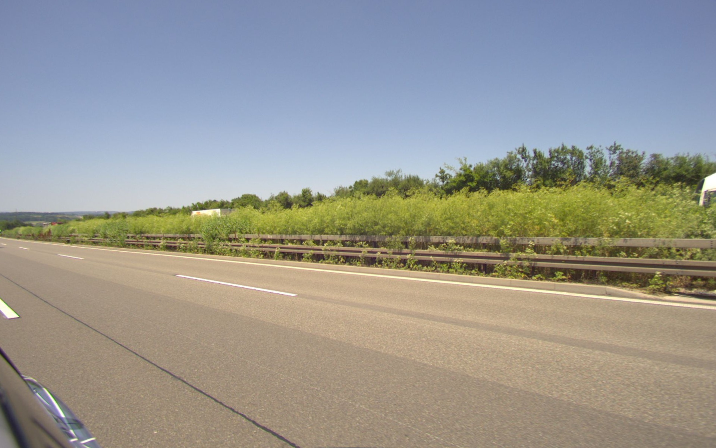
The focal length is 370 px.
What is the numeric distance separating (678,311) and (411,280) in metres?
5.73

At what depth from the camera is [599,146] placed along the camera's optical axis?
1223 inches

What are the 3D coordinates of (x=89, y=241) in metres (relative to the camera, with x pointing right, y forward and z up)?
(-25.82, 36.51, -1.79)

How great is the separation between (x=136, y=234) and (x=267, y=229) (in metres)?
16.1

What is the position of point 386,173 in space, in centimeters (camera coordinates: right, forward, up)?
(407, 4452, 569)

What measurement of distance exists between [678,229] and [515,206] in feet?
12.4

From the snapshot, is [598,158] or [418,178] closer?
[598,158]

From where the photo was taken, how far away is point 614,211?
8660mm

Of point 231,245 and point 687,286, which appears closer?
point 687,286

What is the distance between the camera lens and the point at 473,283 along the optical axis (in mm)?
9786

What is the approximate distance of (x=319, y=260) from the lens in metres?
14.7

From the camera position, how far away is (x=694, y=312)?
248 inches

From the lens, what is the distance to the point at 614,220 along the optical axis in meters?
8.66

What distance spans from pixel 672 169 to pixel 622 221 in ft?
87.5

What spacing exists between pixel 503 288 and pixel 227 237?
1417 centimetres

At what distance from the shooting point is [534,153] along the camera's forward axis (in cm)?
3322

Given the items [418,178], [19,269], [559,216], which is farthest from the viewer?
[418,178]

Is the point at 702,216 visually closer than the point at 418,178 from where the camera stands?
Yes

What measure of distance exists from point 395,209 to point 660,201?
6.64m

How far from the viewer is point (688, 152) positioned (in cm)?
2751

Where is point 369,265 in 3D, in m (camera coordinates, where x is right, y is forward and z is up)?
(0.62, 13.37, -1.49)

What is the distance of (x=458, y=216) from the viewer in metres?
11.0

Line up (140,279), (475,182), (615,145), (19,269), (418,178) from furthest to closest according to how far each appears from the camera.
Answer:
(418,178)
(475,182)
(615,145)
(19,269)
(140,279)
